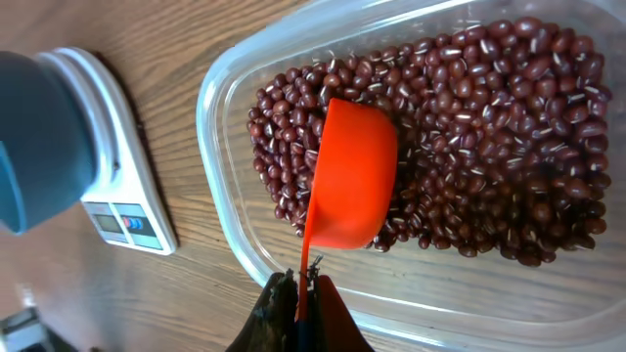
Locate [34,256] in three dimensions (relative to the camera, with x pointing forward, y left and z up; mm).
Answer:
(725, 636, -190)

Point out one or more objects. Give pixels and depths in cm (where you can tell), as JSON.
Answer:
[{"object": "beans", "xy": [489, 147], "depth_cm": 12.4}, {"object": "orange scoop", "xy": [349, 181]}, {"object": "clear tub", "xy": [217, 147]}]

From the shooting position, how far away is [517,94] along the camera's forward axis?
106 mm

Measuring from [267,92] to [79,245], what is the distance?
54.3 cm

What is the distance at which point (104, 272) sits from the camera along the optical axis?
19.38 inches

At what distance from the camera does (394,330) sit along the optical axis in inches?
8.24

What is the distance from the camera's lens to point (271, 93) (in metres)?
0.148

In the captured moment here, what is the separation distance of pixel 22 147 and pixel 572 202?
323 mm

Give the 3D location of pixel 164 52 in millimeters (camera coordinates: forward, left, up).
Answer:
(252, 116, 98)

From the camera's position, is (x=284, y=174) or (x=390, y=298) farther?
(x=390, y=298)

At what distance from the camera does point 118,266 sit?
0.448 m

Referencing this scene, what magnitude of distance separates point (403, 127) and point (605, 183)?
68 millimetres

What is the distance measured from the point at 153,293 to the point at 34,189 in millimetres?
223

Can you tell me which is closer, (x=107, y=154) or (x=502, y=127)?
(x=502, y=127)

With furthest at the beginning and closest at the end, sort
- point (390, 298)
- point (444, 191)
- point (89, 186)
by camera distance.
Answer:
point (89, 186)
point (390, 298)
point (444, 191)

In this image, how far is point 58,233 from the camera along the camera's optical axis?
0.567 metres

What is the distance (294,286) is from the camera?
0.083 metres

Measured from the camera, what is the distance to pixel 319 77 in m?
0.137
